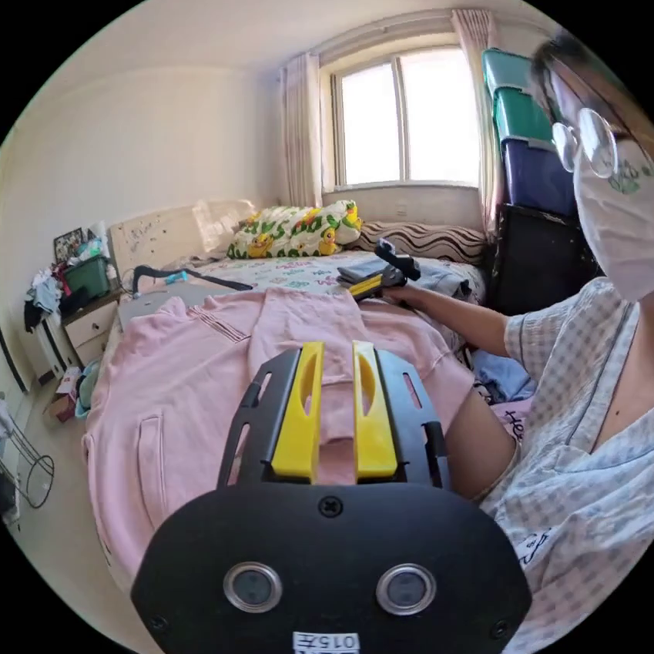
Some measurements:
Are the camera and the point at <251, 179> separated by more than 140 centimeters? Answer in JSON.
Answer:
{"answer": true}
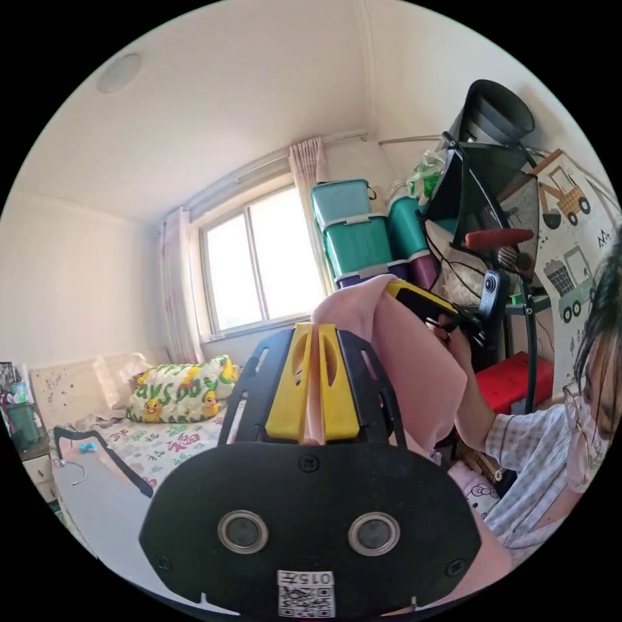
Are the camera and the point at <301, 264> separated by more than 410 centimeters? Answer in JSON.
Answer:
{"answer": false}
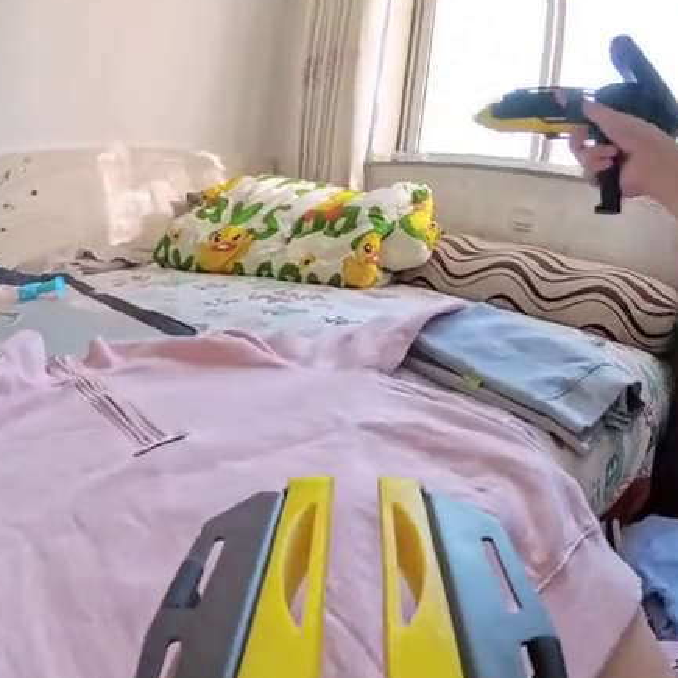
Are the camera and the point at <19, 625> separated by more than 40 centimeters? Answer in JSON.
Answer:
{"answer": false}
